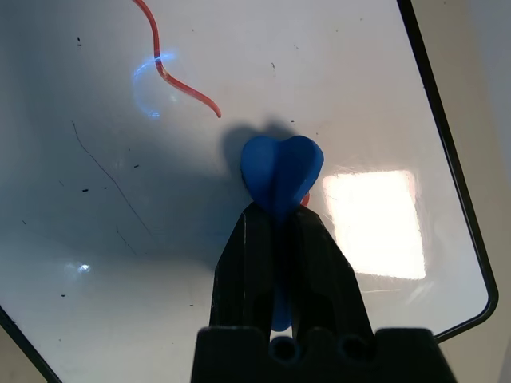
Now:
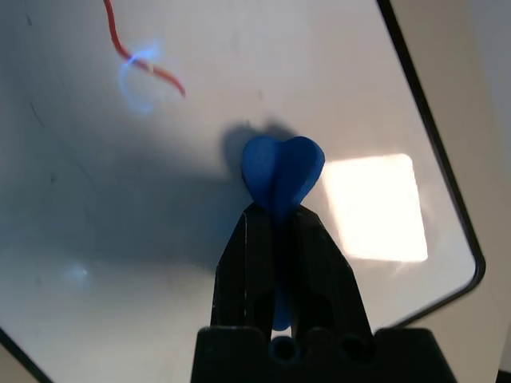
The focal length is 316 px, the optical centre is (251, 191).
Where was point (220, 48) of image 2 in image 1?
[236, 54]
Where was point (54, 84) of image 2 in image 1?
[70, 83]
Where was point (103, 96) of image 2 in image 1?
[117, 98]
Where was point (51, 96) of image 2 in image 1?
[66, 95]
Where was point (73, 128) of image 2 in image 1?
[86, 128]
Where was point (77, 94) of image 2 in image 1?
[92, 94]
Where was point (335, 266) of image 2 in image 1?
on the gripper
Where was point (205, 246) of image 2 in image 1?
[212, 252]
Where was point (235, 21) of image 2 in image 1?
[252, 28]
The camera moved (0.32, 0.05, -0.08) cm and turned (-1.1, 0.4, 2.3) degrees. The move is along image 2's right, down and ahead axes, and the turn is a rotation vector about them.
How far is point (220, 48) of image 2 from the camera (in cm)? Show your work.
Same point in image 1: (236, 54)
Lens distortion: small
Without the rotation = (236, 54) rotated by (1.1, -0.4, -2.3) degrees = (228, 47)
Disparity in x = 228 - 220 = 8 px, too small to triangulate
Depth by eye ~ 12.5 cm
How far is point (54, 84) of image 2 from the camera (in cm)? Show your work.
Same point in image 1: (70, 83)
Lens distortion: small
Without the rotation = (70, 83) rotated by (1.1, -0.4, -2.3) degrees = (61, 83)
Disparity in x = 61 - 54 = 7 px, too small to triangulate
Depth by eye ~ 12.0 cm
